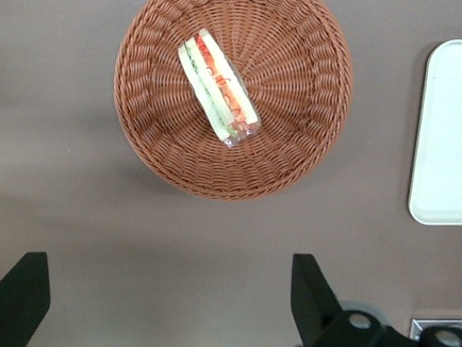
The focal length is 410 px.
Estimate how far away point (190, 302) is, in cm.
64.2
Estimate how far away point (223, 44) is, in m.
0.53
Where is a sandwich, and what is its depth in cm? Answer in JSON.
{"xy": [219, 87], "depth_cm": 47.1}
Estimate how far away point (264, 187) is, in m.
0.54
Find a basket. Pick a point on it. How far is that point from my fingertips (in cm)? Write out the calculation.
Where the fingertips would meet: at (173, 260), depth: about 16.3 cm
Basket: at (312, 75), depth: about 54.4 cm
Forward = object depth - fingertip depth = 54.4 - 16.3 = 38.1 cm
Right of the fingertips: about 15.5 cm
Down from the fingertips: about -12.2 cm
Total distance = sqrt(forward^2 + right^2 + down^2) = sqrt(38.1^2 + 15.5^2 + (-12.2)^2) = 42.9 cm
